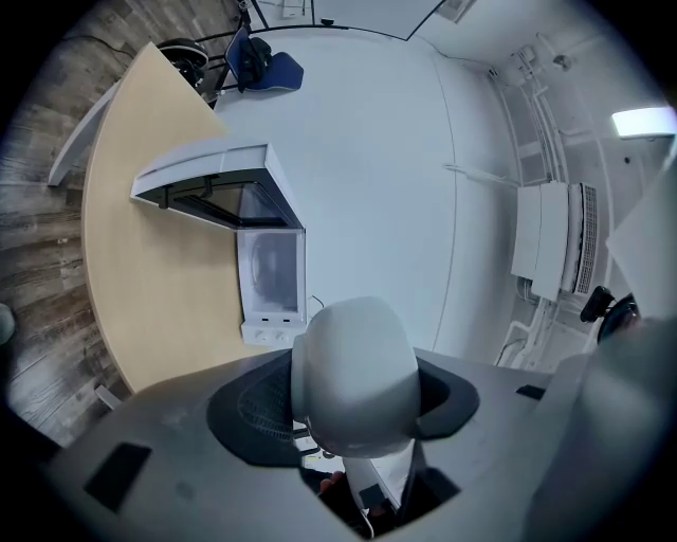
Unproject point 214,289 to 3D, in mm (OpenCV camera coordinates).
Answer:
(-341, 56, 360)

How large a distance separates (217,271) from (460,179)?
5.398 feet

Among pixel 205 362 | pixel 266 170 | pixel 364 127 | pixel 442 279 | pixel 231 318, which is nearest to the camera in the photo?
pixel 266 170

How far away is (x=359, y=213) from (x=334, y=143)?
0.503 m

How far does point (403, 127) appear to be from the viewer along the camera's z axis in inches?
35.64

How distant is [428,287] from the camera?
1.173 meters

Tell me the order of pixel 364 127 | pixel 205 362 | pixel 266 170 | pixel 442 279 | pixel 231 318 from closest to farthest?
pixel 266 170 → pixel 205 362 → pixel 231 318 → pixel 364 127 → pixel 442 279

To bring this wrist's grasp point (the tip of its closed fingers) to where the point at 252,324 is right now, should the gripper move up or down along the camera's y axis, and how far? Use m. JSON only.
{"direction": "down", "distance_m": 0.138}

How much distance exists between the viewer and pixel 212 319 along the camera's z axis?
34.3 cm

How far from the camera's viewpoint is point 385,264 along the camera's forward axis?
109.2 cm

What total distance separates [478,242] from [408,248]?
75.0 centimetres

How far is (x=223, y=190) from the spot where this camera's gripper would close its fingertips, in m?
0.253

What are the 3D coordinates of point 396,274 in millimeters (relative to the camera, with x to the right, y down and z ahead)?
(393, 44, 1117)

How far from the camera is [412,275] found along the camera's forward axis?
1.135 metres

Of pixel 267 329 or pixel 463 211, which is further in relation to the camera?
pixel 463 211

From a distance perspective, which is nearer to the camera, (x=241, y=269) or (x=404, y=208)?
(x=241, y=269)

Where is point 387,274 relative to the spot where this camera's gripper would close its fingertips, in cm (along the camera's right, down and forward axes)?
(31.9, -1.0, 99.9)

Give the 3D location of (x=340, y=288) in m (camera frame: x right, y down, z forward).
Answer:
(-0.010, 0.136, 1.087)

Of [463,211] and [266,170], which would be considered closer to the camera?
[266,170]

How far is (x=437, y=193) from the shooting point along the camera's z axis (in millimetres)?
1033

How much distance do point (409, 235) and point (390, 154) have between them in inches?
23.28

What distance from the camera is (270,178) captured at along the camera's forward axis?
16.3 centimetres

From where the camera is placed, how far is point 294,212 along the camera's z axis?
30.2 cm

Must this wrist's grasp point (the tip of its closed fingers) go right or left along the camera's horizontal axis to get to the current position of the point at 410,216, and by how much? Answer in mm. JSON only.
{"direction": "right", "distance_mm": 480}

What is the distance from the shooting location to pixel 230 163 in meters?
0.132

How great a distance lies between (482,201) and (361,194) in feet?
3.761

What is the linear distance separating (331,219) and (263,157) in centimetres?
87.8
